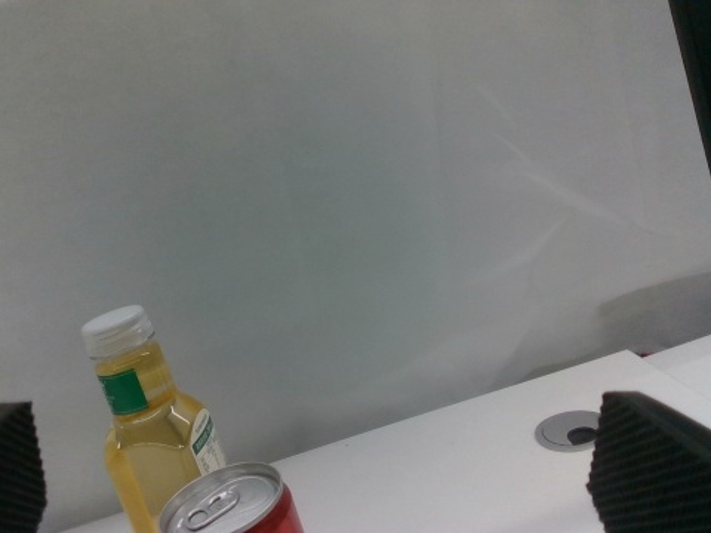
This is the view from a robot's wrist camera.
To centre the yellow-liquid bottle at [163, 446], which direction would be productive to pan, left or right?
=> left
In a 1x2 grid whose cells are indexed by increasing x, which cell contains the yellow-liquid bottle at [163, 446], column 0 or column 1?
=> column 0
